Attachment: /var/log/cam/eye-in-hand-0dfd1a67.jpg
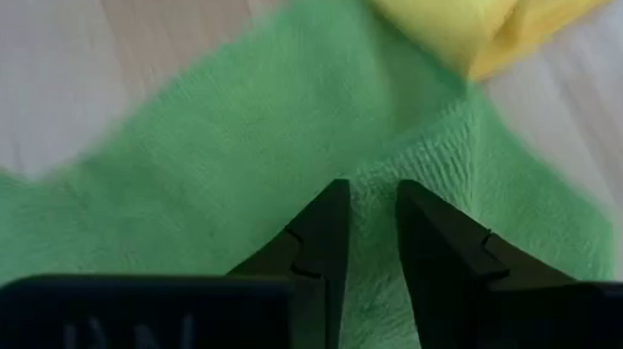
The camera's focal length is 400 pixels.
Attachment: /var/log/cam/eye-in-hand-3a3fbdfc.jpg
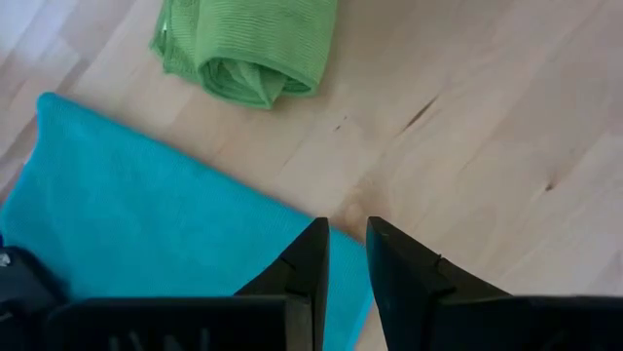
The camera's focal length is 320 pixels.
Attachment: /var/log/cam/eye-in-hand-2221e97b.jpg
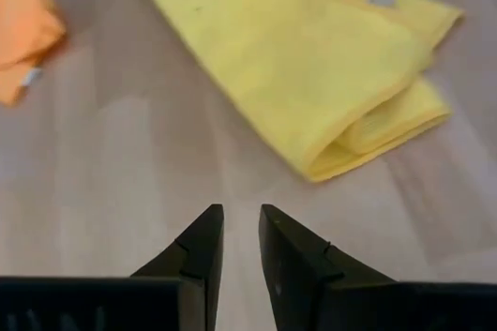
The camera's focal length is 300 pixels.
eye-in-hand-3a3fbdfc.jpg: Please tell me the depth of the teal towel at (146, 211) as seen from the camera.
~24.2 centimeters
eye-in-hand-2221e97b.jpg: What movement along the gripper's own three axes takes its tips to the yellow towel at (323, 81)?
5.3 centimeters to the right, 4.2 centimeters up, 8.6 centimeters forward
